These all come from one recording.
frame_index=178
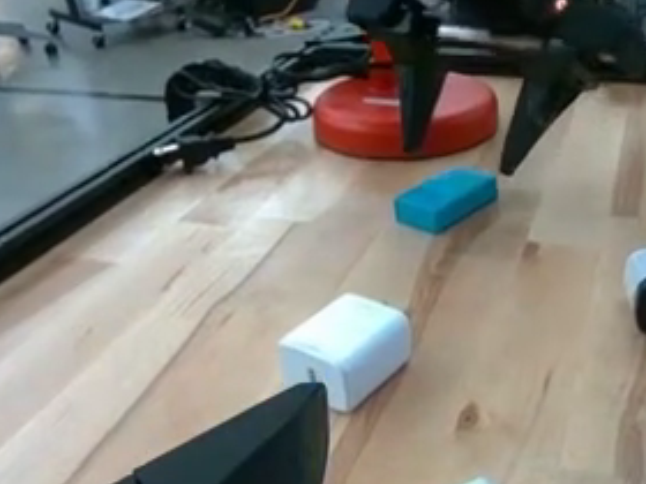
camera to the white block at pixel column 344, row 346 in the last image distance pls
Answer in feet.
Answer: 1.0 feet
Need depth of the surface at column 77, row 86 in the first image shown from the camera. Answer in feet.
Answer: 12.9 feet
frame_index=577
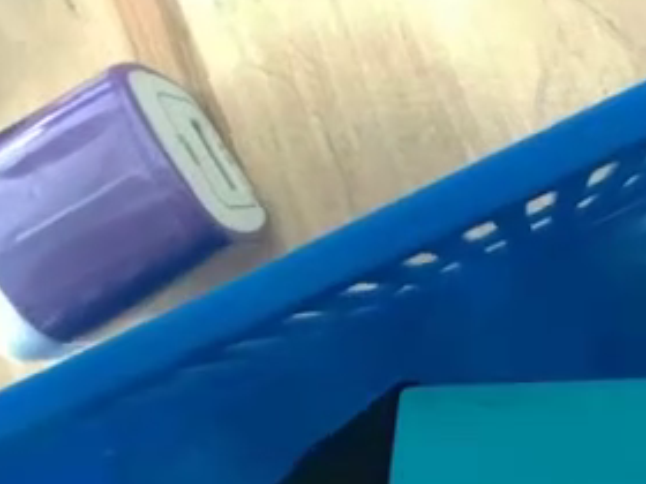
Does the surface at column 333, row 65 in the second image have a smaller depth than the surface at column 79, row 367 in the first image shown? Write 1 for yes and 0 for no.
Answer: 1
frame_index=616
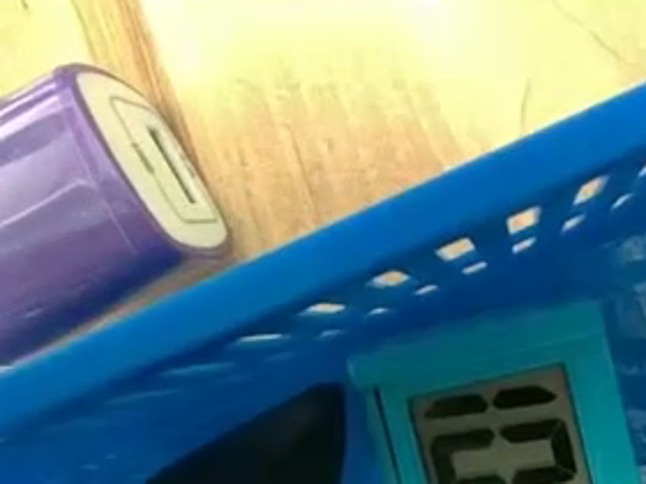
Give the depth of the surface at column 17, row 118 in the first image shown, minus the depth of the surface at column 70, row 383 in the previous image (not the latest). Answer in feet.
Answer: 11.5 feet
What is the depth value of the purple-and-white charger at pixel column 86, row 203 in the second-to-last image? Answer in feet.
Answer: 0.3 feet
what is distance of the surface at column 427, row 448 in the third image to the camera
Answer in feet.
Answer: 0.3 feet
